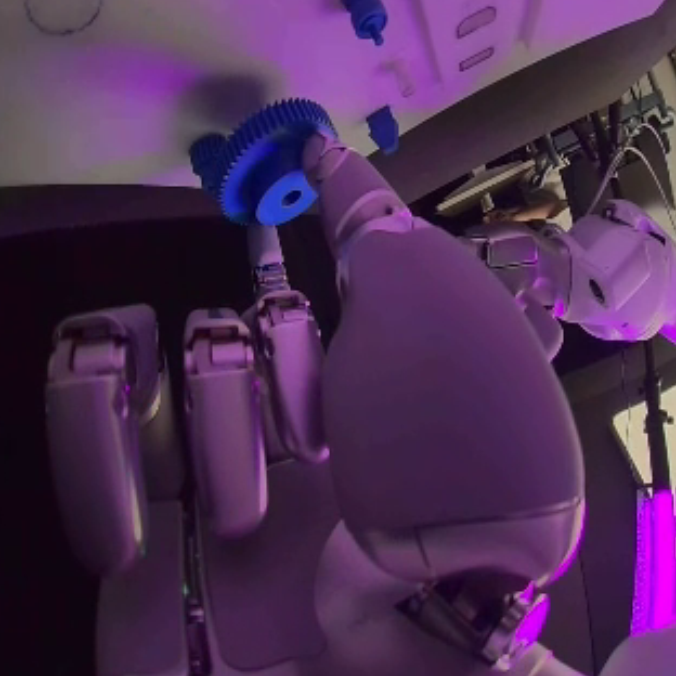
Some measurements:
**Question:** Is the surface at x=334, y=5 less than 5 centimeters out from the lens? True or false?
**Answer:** false

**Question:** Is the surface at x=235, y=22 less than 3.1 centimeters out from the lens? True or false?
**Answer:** false

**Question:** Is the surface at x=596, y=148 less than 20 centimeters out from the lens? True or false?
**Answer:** false

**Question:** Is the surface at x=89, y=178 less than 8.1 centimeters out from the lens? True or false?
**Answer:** false

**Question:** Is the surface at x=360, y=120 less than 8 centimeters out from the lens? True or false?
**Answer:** false

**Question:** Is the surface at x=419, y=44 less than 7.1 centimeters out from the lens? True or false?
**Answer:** false

